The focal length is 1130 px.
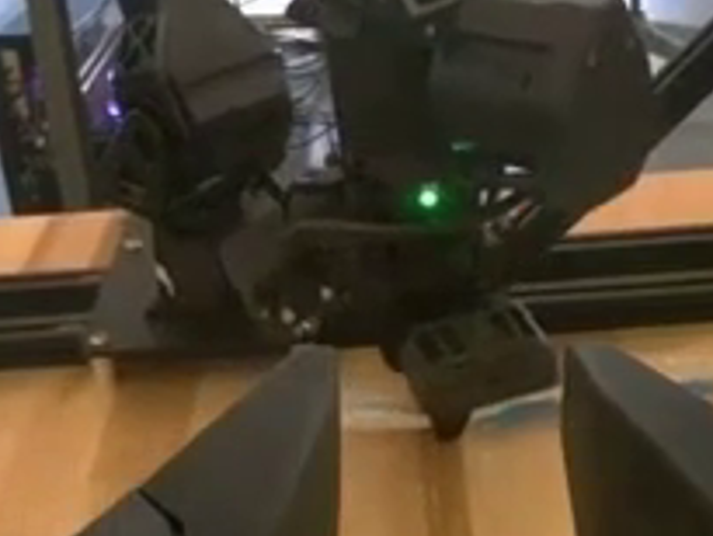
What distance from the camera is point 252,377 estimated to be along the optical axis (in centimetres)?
59.4

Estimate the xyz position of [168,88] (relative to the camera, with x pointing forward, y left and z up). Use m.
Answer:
(0.531, 0.089, 0.086)

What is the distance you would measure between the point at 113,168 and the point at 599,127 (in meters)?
0.287

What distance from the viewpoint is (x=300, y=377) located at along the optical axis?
0.097 meters

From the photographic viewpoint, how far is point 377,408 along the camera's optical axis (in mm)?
564

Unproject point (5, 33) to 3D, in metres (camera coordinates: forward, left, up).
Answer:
(2.353, 0.745, 0.499)

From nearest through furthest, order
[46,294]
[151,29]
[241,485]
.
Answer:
[241,485], [151,29], [46,294]

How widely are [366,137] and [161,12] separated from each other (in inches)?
5.42

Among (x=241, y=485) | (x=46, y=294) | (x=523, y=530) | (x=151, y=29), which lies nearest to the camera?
(x=241, y=485)

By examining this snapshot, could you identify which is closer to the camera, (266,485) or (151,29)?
(266,485)

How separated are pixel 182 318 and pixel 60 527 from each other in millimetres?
139

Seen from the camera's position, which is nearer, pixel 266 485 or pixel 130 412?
pixel 266 485

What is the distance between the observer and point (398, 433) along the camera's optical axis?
1.794 feet

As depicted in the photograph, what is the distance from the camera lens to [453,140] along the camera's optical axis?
438mm

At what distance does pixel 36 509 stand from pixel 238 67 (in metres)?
0.225

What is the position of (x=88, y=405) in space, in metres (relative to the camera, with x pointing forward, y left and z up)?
(0.584, 0.137, -0.069)

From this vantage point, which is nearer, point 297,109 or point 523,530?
point 523,530

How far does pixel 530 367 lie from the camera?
52.4 centimetres

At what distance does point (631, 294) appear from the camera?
0.603m

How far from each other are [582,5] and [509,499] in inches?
8.69

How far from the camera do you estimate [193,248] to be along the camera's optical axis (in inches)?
23.11

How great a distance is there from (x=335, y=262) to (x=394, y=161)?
5.5 cm

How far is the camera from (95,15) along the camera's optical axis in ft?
7.191
